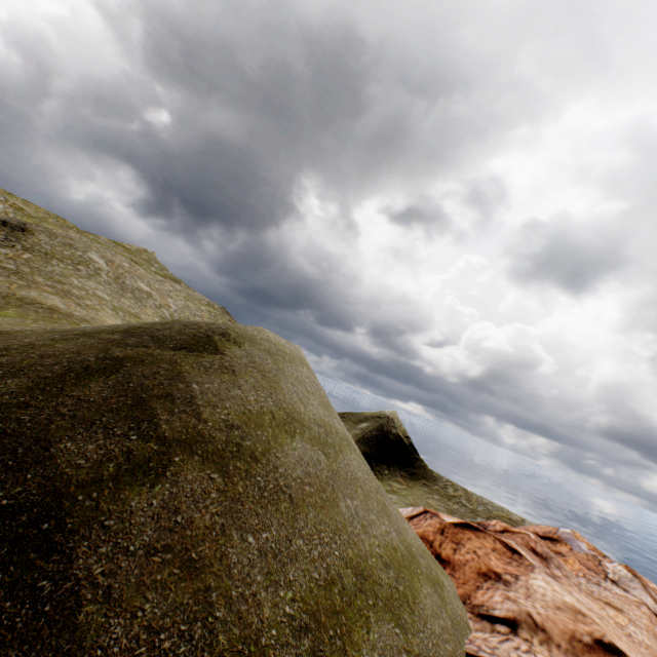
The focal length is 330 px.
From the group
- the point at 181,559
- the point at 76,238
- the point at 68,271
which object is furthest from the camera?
the point at 76,238

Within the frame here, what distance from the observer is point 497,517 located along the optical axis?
74.8ft

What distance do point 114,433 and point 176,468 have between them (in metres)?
1.31

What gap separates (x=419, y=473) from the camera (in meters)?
26.7

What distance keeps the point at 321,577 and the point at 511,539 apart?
40.8 ft

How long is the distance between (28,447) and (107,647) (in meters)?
3.27

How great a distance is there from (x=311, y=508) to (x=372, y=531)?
204cm

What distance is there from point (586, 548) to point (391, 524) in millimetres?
16941

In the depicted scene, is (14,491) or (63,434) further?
(63,434)

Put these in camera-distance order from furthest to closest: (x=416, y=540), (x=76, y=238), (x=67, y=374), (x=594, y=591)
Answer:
(x=76, y=238), (x=594, y=591), (x=416, y=540), (x=67, y=374)

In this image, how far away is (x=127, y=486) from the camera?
5078mm

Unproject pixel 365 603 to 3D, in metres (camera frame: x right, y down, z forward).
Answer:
(0.69, 5.04, 6.02)

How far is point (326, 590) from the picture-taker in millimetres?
5586

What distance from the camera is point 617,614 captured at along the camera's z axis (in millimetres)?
12680

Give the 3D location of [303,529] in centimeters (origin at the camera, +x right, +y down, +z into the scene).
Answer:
(-47, 372, 609)

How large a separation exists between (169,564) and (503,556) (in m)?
12.8

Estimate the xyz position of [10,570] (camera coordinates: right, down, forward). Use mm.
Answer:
(-3752, 2855, 3879)

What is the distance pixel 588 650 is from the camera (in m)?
8.52

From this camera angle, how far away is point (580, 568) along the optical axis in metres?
15.6

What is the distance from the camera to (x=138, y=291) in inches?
1266

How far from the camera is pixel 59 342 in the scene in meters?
8.88

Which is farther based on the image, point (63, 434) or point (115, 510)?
point (63, 434)
